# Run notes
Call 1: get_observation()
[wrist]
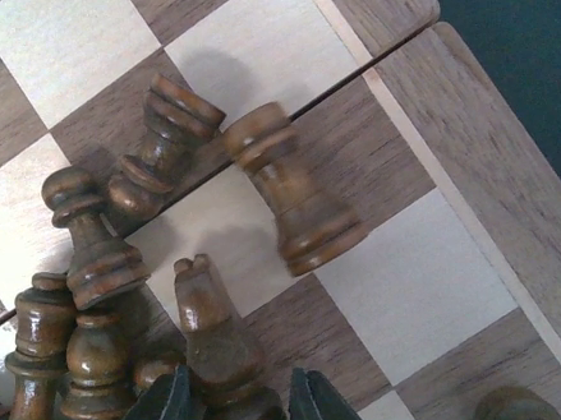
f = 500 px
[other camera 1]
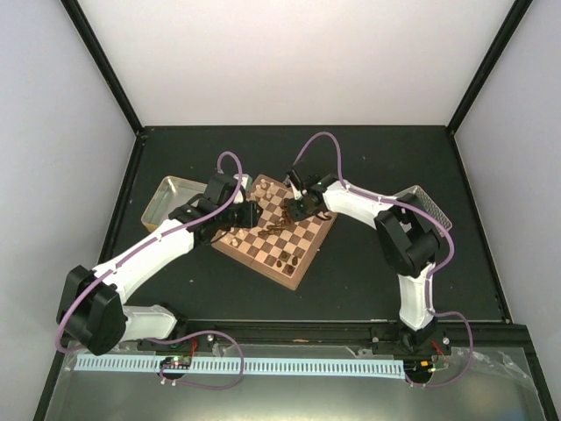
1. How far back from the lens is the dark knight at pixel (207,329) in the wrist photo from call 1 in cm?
9.2 centimeters.
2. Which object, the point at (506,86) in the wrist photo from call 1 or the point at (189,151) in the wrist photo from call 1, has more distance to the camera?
The point at (506,86) in the wrist photo from call 1.
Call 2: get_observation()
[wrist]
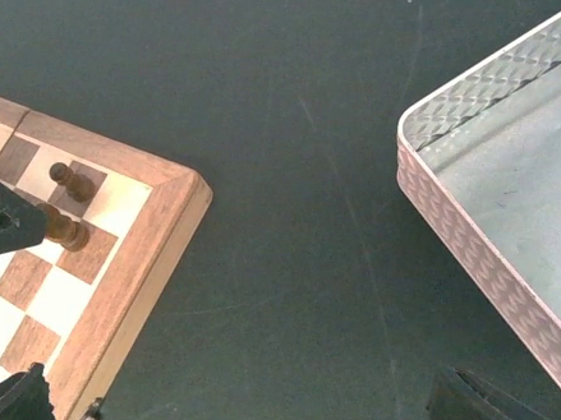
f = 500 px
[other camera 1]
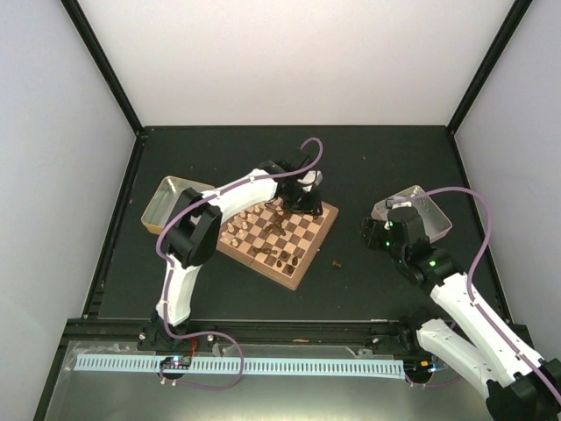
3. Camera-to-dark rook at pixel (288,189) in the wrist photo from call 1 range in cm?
9.6 centimeters.
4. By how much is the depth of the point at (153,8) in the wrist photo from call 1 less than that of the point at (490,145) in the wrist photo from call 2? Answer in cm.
16.4 centimeters.
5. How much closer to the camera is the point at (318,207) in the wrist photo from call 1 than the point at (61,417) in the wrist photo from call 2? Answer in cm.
14.1 centimeters.
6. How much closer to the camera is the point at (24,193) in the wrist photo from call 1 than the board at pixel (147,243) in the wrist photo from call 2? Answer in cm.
15.9 centimeters.
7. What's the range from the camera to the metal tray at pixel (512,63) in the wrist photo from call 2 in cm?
24.9 centimeters.
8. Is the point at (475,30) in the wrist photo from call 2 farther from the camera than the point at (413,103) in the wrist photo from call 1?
Yes.
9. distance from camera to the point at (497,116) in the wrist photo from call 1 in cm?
10.6 centimeters.
